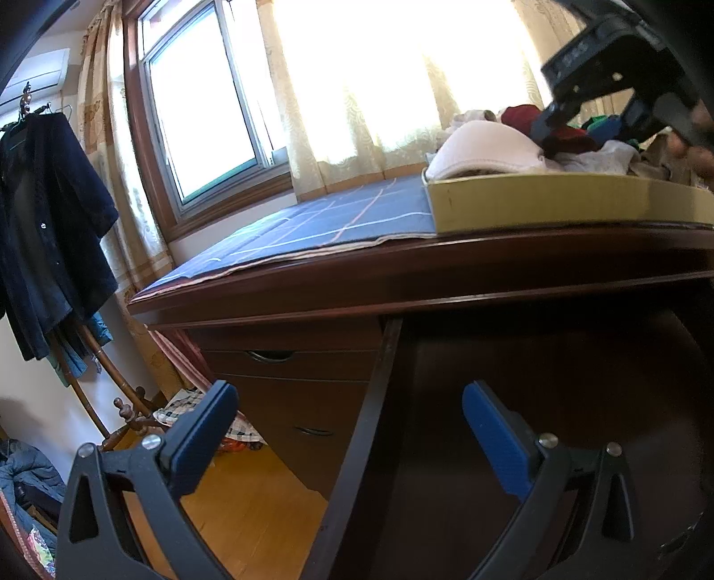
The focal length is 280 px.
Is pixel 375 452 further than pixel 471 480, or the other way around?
pixel 471 480

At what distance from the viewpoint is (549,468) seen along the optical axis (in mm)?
50

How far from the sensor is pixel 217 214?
2.994 ft

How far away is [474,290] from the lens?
0.169 metres

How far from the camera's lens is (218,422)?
8.6 cm

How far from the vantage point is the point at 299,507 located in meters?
0.636

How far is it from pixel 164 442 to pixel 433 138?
73.4cm

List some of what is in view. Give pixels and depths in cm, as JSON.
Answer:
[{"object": "box", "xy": [536, 203], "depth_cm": 11.9}, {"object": "pulled-out dark wooden drawer", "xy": [373, 420], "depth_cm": 14.0}]

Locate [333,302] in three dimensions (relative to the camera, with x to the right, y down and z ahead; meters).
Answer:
(-0.012, -0.002, 0.209)

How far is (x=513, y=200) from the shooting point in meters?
0.123

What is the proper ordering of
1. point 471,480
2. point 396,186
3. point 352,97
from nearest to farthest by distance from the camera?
point 471,480 < point 396,186 < point 352,97

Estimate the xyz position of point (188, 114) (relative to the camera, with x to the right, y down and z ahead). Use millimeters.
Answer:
(-698, -824, 811)

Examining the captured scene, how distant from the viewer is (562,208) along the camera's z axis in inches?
4.50

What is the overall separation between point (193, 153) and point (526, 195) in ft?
4.101

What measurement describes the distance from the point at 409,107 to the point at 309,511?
1121 mm

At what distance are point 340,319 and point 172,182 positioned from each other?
1232 millimetres

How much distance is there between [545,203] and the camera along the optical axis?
4.60 inches

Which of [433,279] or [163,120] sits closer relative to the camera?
[433,279]
